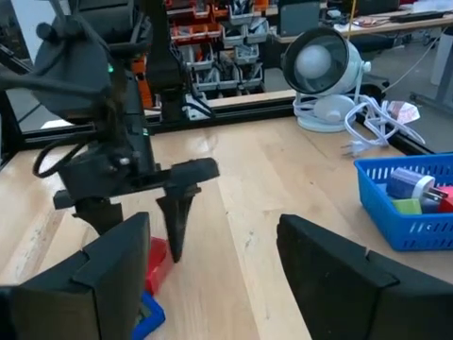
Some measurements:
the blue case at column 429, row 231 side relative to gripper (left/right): right
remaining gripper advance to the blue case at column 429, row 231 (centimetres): 16
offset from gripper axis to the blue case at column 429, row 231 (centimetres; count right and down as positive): 23, 10
